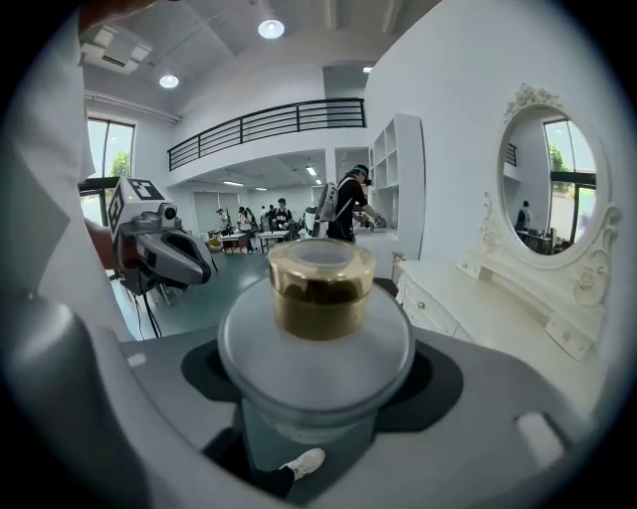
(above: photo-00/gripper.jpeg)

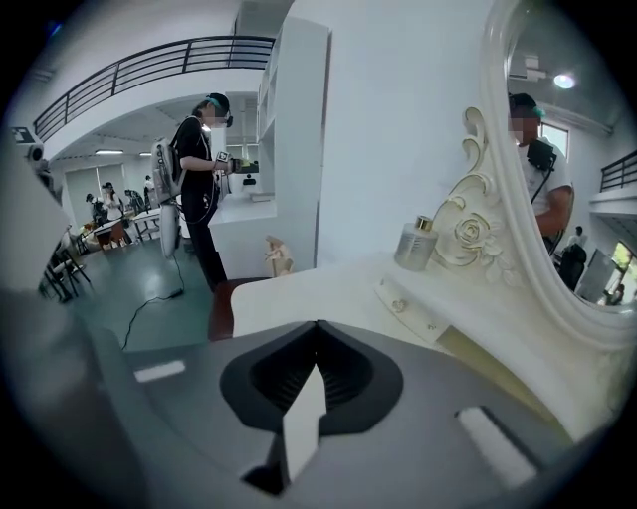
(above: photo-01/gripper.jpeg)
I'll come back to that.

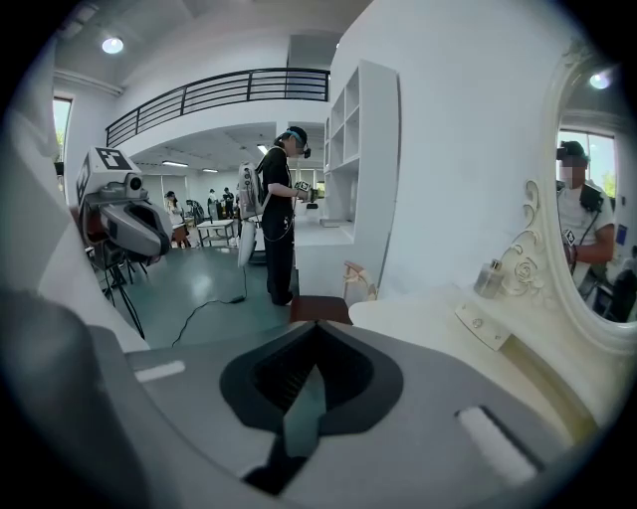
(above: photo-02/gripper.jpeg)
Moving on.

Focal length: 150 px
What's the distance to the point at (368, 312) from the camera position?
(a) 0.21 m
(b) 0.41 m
(b) 0.41 m
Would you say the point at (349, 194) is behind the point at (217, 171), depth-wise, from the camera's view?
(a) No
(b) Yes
(a) No
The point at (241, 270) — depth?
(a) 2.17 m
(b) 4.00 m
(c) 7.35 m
(a) 2.17 m
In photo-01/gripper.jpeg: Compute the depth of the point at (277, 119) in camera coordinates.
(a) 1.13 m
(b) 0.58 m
(b) 0.58 m
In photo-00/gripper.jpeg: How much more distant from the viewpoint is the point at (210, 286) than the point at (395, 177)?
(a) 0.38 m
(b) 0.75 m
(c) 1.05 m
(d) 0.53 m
(c) 1.05 m
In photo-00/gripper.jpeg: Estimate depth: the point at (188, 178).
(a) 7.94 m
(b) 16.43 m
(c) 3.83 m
(c) 3.83 m
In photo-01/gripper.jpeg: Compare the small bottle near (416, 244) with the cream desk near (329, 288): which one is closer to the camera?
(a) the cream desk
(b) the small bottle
(b) the small bottle
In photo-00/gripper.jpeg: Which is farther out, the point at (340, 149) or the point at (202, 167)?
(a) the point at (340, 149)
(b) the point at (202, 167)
(b) the point at (202, 167)
